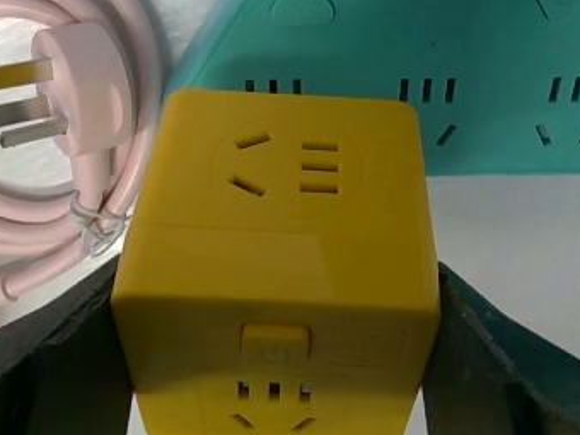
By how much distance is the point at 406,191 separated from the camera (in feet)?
0.441

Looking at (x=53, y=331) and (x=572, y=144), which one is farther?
(x=572, y=144)

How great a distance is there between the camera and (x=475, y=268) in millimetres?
243

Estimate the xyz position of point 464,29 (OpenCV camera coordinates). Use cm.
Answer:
(4.5, -4.9, 17.0)

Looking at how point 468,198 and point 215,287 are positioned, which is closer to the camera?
point 215,287

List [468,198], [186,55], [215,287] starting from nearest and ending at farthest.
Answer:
[215,287] < [186,55] < [468,198]

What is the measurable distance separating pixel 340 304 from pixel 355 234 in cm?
1.6

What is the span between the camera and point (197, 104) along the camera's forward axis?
5.98 inches

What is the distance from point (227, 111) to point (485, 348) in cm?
8.3

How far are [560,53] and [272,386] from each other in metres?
0.115

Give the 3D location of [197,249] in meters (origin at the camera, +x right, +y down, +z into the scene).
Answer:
(-0.017, 0.006, 0.123)

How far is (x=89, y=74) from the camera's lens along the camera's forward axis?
17.6 centimetres

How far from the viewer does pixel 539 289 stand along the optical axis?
0.809ft

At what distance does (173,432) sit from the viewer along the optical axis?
0.147m

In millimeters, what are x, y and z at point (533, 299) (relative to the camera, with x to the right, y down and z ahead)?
(91, 31, 249)

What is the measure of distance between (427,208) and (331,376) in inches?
1.49

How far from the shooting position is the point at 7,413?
0.080 metres

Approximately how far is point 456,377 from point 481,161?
0.326 ft

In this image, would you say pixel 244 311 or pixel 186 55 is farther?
pixel 186 55

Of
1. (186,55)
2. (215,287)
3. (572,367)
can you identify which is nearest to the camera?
(572,367)

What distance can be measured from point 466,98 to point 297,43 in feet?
0.160

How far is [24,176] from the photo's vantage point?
22.7 centimetres

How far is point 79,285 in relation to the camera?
0.124 m
